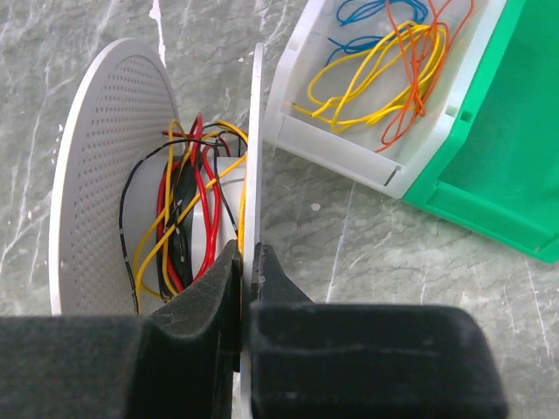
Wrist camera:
Estimate how much forward motion is left before the fingertips come level with the white perforated spool seen at column 122, row 111. Give it in cm. 5.9 centimetres
How much does the wrist need to advance for the fingertips to be even with the white bin seen at column 387, row 170 in cm? 12.1 centimetres
Sighting down the gripper, is the white perforated spool seen at column 122, row 111 within 4.1 centimetres of that line? Reply YES or NO. NO
Please tell me the depth of the green tray seen at column 523, row 178 as seen from the camera. Give it in cm. 31.4 centimetres
Which way should the end effector shift to line up with the green tray seen at column 523, row 178, left or right? right
how much do we shift the wrist sideways to center the fingers on the white bin seen at column 387, row 170
Give it in cm. right 9.5 centimetres
